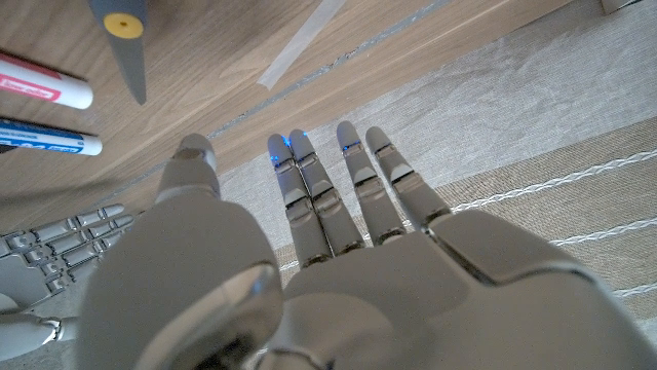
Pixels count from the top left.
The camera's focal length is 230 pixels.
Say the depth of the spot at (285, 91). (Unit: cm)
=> 31.2
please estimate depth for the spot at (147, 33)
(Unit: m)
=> 0.149
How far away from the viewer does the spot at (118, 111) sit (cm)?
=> 21.6
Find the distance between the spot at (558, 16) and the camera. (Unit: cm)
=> 40.9
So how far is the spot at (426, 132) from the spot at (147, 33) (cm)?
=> 48.6
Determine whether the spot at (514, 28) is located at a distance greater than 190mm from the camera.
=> Yes
